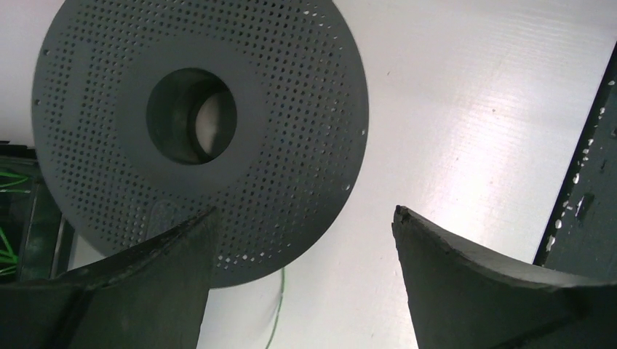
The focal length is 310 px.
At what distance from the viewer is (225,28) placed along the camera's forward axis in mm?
170

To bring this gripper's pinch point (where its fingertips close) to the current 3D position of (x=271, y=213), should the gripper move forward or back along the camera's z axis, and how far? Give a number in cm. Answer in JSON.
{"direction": "forward", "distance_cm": 2.3}

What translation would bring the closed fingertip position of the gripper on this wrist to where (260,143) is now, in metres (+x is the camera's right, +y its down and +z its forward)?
(-0.025, -0.035, 0.022)

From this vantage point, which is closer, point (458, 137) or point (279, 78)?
point (279, 78)

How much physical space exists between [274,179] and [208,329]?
161 millimetres

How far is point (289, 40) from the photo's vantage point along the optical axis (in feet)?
0.54

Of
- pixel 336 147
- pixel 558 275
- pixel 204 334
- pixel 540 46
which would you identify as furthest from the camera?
pixel 204 334

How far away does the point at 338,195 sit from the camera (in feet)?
0.55

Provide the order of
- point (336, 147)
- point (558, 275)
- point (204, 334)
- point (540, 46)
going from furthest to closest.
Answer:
point (204, 334)
point (540, 46)
point (336, 147)
point (558, 275)

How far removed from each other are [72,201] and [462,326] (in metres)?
0.21

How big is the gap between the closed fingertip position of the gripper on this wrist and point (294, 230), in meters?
0.03

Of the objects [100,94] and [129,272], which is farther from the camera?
[100,94]

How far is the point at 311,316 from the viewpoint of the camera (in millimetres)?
243

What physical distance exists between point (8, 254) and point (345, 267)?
246 mm

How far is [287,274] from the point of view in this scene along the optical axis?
0.24 m

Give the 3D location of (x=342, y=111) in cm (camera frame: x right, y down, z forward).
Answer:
(1.7, -3.4, 16.7)

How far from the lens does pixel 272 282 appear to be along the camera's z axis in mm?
244

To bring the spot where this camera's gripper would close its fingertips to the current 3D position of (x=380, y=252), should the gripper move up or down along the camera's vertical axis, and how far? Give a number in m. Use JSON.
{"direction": "down", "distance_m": 0.040}

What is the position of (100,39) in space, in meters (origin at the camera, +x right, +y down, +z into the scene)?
(-0.121, -0.078, 0.178)

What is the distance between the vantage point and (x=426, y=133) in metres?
0.22

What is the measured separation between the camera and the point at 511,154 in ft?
0.72

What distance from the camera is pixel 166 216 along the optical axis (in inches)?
7.07

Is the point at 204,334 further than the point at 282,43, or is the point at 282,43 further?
the point at 204,334

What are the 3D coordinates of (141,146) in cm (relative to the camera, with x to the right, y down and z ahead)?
(-9.7, -1.7, 17.9)

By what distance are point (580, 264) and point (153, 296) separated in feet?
0.88

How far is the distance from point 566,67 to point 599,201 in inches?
3.71

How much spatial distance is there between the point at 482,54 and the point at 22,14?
360mm
